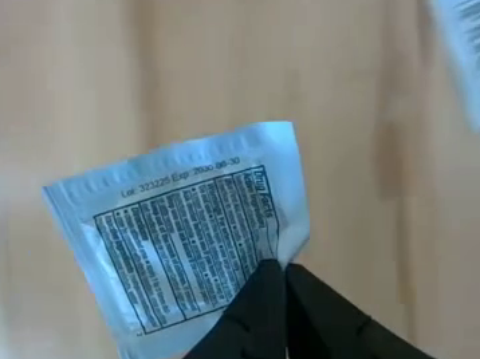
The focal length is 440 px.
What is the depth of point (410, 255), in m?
0.179
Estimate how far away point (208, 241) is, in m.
0.107
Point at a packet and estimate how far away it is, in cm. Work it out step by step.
Position in the image: (172, 217)
Opposite edges: (87, 277), (308, 208)
Size in pixels = √((308 − 87)² + (277 − 208)²) = 232 px
Real size ≈ 5.7 cm
Depth = focal length × real size / size in pixels = 440 × 5.7 / 232 = 10.8 cm
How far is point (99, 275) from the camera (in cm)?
10.5
